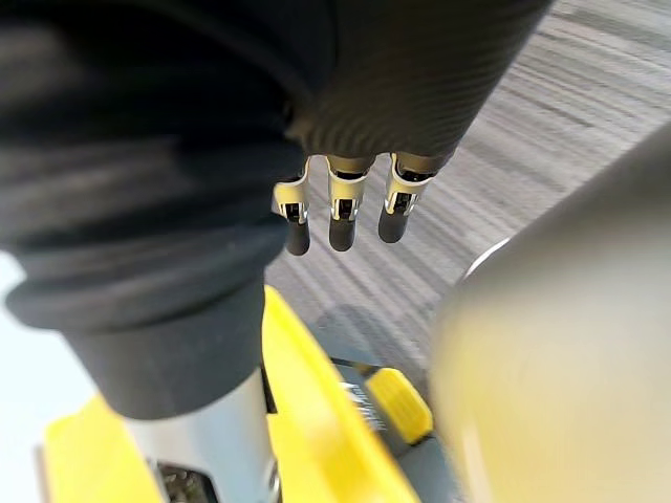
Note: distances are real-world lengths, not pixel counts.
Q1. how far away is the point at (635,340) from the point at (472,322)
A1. Somewhere around 60 mm.

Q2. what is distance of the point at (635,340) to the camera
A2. Approximately 106 mm.

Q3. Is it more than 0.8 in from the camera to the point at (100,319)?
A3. yes

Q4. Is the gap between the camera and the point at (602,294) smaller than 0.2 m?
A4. yes

